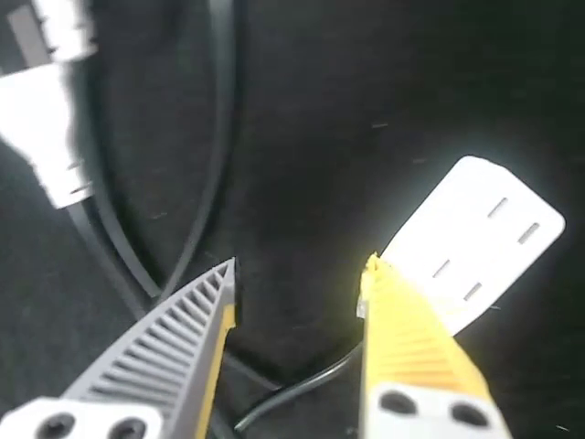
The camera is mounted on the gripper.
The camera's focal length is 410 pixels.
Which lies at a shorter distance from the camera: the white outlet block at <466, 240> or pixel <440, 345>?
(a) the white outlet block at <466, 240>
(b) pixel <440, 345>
b
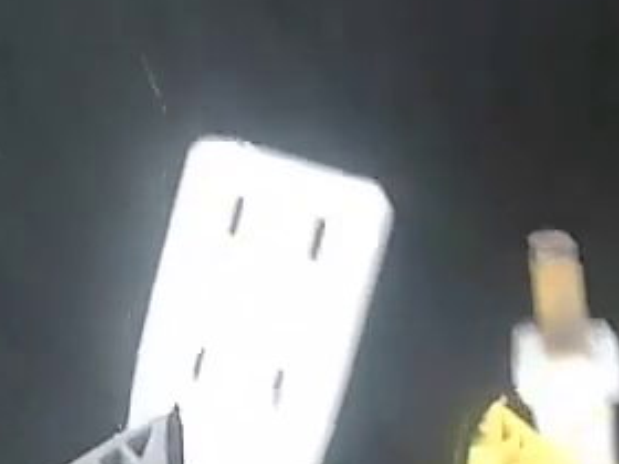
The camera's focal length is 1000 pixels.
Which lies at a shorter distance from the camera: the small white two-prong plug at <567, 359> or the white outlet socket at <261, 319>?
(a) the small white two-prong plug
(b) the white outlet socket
a
